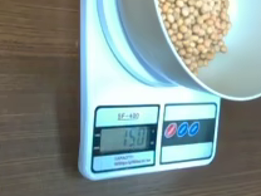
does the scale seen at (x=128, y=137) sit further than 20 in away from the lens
No
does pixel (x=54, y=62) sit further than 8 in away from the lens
Yes
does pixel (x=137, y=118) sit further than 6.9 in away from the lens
Yes
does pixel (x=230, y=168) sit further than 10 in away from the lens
Yes
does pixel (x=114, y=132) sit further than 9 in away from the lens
Yes
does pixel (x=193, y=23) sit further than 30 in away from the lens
No
